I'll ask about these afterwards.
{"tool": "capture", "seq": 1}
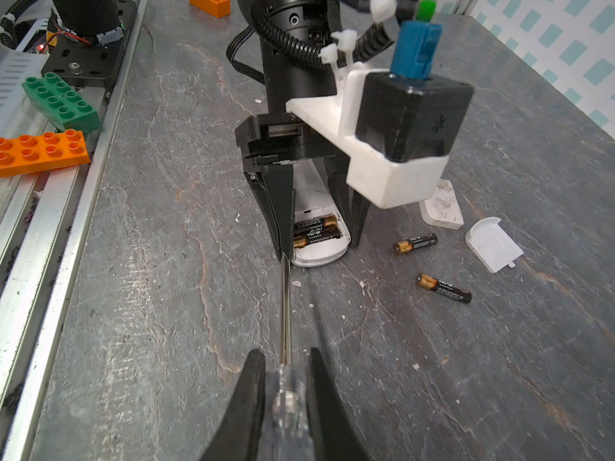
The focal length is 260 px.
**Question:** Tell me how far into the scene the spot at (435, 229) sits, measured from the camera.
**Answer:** I'd say 27.0 cm.

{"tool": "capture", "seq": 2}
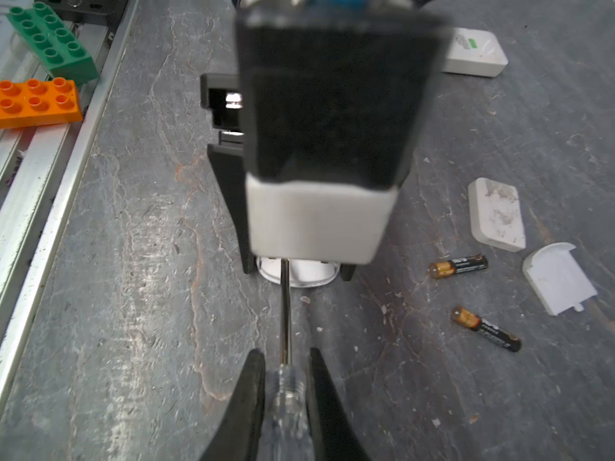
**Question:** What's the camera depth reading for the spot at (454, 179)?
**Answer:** 24.2 cm, roughly.

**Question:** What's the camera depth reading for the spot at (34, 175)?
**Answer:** It's about 16.5 cm away.

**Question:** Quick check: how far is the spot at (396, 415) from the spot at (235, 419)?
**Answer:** My estimate is 13.7 cm.

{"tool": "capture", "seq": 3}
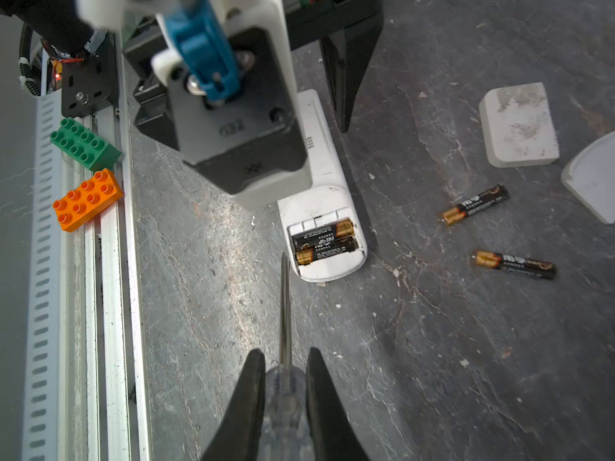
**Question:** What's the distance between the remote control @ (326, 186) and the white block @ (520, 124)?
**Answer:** Somewhere around 13.8 cm.

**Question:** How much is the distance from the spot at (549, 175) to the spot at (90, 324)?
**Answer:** Around 38.7 cm, point to point.

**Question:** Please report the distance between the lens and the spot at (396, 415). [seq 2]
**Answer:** The spot at (396, 415) sits about 16.3 cm away.

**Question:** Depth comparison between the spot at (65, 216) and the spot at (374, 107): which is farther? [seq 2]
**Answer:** Farther: the spot at (65, 216)

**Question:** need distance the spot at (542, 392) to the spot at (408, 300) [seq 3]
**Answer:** It's about 8.4 cm.

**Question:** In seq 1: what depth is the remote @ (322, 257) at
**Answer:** Depth: 20.8 cm.

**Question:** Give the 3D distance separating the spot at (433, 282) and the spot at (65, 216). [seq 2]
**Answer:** The distance is about 26.3 cm.

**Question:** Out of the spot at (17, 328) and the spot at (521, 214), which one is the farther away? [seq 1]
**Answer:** Looks like the spot at (521, 214).

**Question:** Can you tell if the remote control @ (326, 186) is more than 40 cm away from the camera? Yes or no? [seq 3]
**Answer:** no

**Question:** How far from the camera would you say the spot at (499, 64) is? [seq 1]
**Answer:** 51.6 cm from the camera.

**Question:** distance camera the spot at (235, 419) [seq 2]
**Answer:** That's 6.1 cm.

